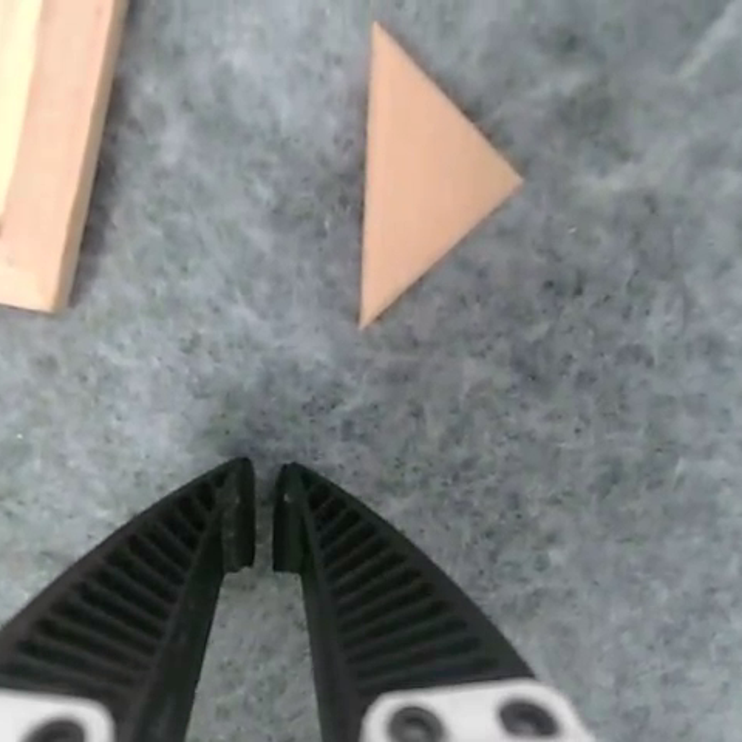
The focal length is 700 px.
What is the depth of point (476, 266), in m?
0.124
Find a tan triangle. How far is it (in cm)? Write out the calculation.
Location: (419, 172)
Opposite edges: (366, 174), (522, 181)
Span in the image = sqrt((522 - 366)^2 + (181 - 174)^2) = 156 px
Physical span: about 2.5 cm
Distance = focal length * physical span / span in the image = 700 * 2.5 / 156 = 11.2 cm
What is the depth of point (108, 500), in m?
0.121
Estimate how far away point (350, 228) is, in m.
0.121
